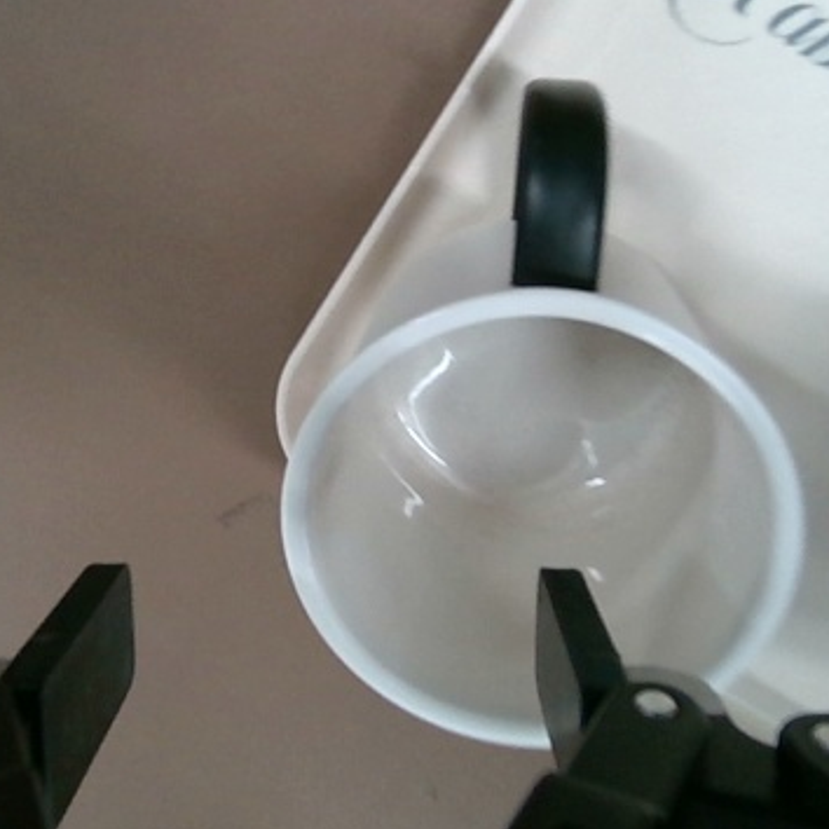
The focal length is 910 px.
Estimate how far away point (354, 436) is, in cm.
22.0
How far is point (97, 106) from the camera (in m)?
0.24
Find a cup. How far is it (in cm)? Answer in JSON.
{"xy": [535, 410], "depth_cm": 25.0}
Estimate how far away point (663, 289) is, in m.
0.22
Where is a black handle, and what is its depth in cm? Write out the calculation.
Location: (560, 146)
Edge pixels: (515, 180), (604, 187)
Span in pixels = √((604 - 515)² + (187 - 180)²) = 89 px
Actual span ≈ 1.5 cm
Distance = focal length · actual span / span in pixels = 910 · 1.5 / 89 = 15.3 cm
